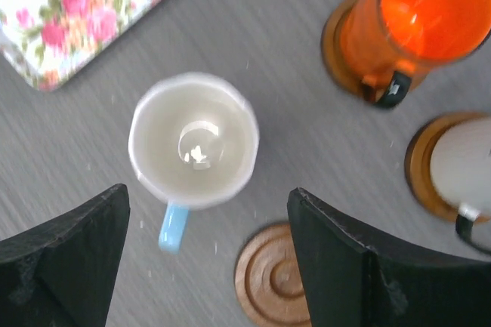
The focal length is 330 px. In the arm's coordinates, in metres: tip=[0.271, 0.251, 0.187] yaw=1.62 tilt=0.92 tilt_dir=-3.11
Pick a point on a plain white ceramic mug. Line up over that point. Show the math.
Plain white ceramic mug: pixel (483, 165)
Where the gripper would land: (207, 186)
Error right in the image: about 0.211 m
Error up in the image: about 0.014 m
Image right, in the arm's axes = (cos(yaw), sin(yaw)) = (cos(1.62), sin(1.62)) = (-0.049, 0.999)
Image up, in the arm's axes = (-sin(yaw), cos(yaw)) = (-0.999, -0.049)
Move = error right * image right + error up * image up = 0.211 * (-0.049, 0.999) + 0.014 * (-0.999, -0.049) = (-0.024, 0.210) m
Target = tip + move = (0.271, 0.251) + (-0.024, 0.210) = (0.247, 0.461) m
Length of the move = sqrt((-0.024)^2 + 0.210^2) = 0.211 m
Already lined up (within 0.02 m)? 0.211 >= 0.02, so no
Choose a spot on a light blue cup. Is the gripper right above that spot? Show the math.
Light blue cup: pixel (193, 147)
Where the gripper would land: (207, 186)
Error right in the image: about -0.010 m
Error up in the image: about 0.026 m
Image right, in the arm's axes = (cos(yaw), sin(yaw)) = (cos(1.62), sin(1.62)) = (-0.049, 0.999)
Image up, in the arm's axes = (-sin(yaw), cos(yaw)) = (-0.999, -0.049)
Move = error right * image right + error up * image up = -0.010 * (-0.049, 0.999) + 0.026 * (-0.999, -0.049) = (-0.025, -0.011) m
Target = tip + move = (0.271, 0.251) + (-0.025, -0.011) = (0.246, 0.240) m
Length of the move = sqrt((-0.025)^2 + (-0.011)^2) = 0.027 m
Lined up (within 0.02 m)? 0.027 >= 0.02, so no
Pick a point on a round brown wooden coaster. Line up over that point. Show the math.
Round brown wooden coaster: pixel (268, 283)
Where the gripper would land: (207, 186)
Error right in the image: about 0.060 m
Error up in the image: about -0.101 m
Image right, in the arm's axes = (cos(yaw), sin(yaw)) = (cos(1.62), sin(1.62)) = (-0.049, 0.999)
Image up, in the arm's axes = (-sin(yaw), cos(yaw)) = (-0.999, -0.049)
Move = error right * image right + error up * image up = 0.060 * (-0.049, 0.999) + (-0.101) * (-0.999, -0.049) = (0.098, 0.065) m
Target = tip + move = (0.271, 0.251) + (0.098, 0.065) = (0.369, 0.316) m
Length of the move = sqrt(0.098^2 + 0.065^2) = 0.118 m
Already lined up (within 0.02 m)? 0.118 >= 0.02, so no
